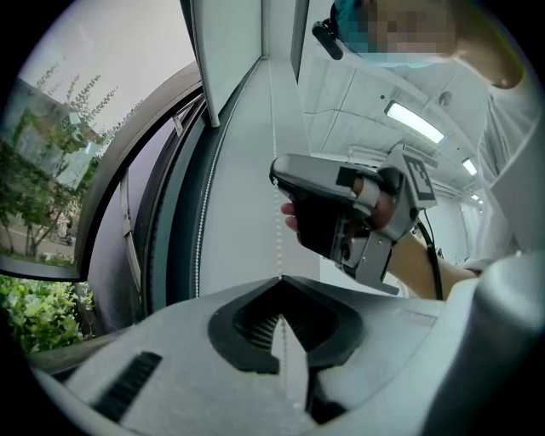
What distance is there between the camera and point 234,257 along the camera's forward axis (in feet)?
0.734

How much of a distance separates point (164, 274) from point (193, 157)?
0.785ft

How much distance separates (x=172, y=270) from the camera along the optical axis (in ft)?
0.589

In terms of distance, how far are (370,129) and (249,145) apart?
6.570ft

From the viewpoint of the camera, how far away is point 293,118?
0.326 m

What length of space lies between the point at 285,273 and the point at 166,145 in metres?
0.429

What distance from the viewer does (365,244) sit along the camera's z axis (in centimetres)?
9.9

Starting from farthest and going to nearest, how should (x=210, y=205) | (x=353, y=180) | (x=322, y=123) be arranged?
1. (x=322, y=123)
2. (x=210, y=205)
3. (x=353, y=180)

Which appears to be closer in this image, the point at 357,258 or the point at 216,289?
the point at 357,258

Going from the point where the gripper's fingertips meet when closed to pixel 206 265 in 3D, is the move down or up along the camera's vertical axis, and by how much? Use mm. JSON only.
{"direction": "down", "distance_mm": 38}

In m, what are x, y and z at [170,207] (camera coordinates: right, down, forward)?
(-0.177, -0.016, 0.185)

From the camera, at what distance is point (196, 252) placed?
8.13 inches

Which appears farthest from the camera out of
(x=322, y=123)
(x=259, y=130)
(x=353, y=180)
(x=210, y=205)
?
(x=322, y=123)

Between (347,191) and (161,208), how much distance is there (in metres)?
0.253

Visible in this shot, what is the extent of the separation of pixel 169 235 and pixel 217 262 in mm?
98

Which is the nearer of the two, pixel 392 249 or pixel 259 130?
pixel 392 249

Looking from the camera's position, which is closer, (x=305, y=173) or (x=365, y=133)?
(x=305, y=173)

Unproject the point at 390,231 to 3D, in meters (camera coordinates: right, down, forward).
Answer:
(0.101, 0.012, 0.089)

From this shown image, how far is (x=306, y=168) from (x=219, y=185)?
0.716 feet

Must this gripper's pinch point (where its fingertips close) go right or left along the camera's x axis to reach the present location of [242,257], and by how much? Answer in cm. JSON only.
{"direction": "left", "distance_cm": 6.7}

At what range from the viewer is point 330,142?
165.4 cm

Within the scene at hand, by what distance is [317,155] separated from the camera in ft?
5.185

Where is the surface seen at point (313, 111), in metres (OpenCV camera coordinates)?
(0.464, -1.251, 1.226)

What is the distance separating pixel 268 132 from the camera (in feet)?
1.012

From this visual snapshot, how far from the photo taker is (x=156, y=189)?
184mm

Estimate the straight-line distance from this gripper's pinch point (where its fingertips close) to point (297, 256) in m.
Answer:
0.121

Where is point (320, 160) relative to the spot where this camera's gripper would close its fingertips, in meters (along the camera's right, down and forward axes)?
(0.032, -0.102, -0.008)
